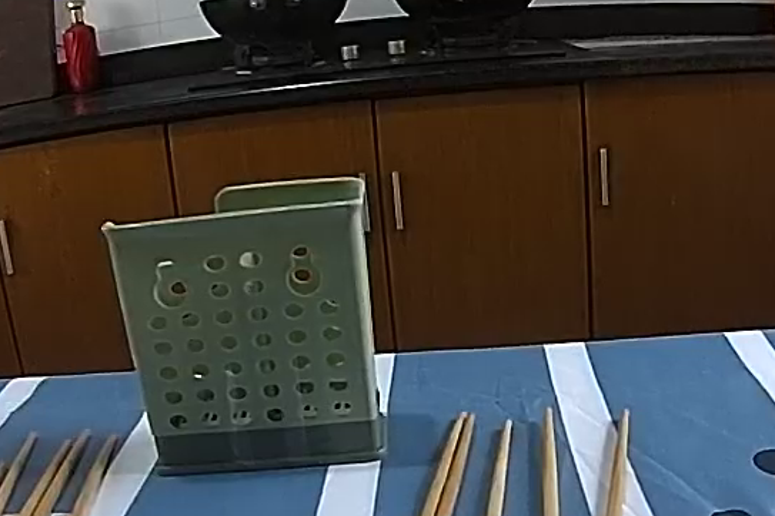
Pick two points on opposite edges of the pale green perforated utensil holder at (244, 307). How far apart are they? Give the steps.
True size: about 12.9 cm
Opposite edges: (129, 337), (370, 316)
Apparent size = sqrt((370 - 129)^2 + (337 - 316)^2) = 242 px
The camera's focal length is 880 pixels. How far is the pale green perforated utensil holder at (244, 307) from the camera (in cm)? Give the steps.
Depth = focal length * true size / apparent size = 880 * 12.9 / 242 = 46.9 cm
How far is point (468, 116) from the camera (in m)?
1.559
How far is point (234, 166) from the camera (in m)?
1.544
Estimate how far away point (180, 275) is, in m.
0.429
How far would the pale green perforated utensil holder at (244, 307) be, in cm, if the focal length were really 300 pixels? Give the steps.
Depth = focal length * true size / apparent size = 300 * 12.9 / 242 = 16.0 cm
